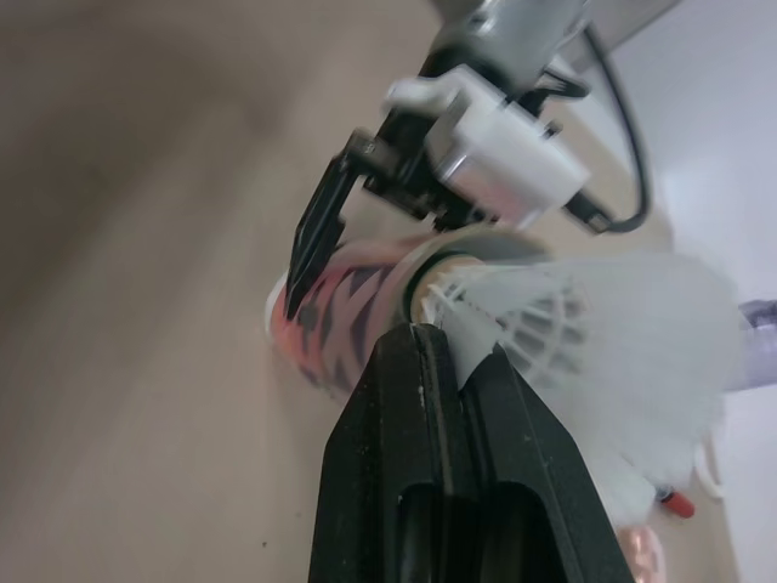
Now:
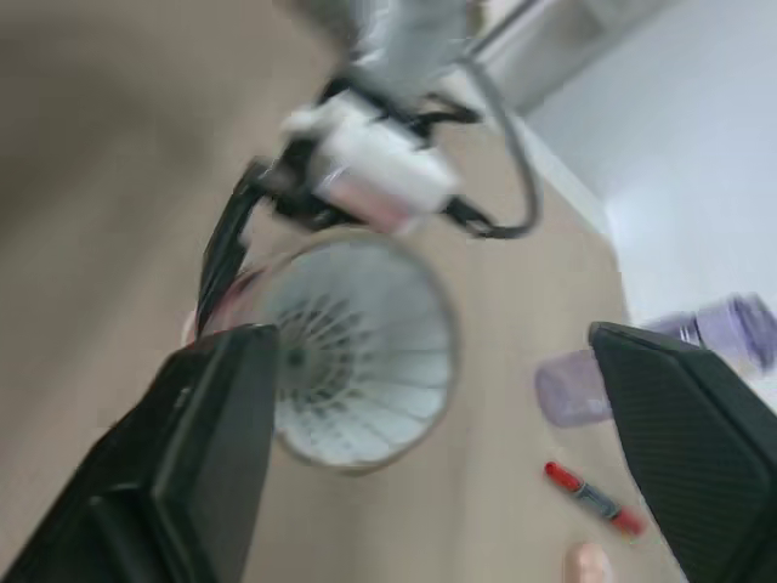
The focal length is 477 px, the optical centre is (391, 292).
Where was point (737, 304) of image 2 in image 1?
out of view
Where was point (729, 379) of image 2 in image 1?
on the gripper
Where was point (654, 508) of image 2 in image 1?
on the gripper
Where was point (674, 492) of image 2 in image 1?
on the gripper
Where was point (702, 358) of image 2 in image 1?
on the gripper
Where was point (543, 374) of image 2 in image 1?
hidden
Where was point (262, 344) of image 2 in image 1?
on the gripper
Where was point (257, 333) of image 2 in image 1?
on the gripper
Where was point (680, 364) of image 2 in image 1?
on the gripper
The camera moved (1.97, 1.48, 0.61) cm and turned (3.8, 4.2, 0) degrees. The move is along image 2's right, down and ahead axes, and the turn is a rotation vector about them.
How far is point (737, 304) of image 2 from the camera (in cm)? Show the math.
In image 1: out of view, so can't triangulate
Depth by eye ≈ 36.5 cm
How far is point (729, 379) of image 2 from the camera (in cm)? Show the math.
In image 1: it moves with the camera, so can't triangulate
Depth by eye ≈ 6.9 cm
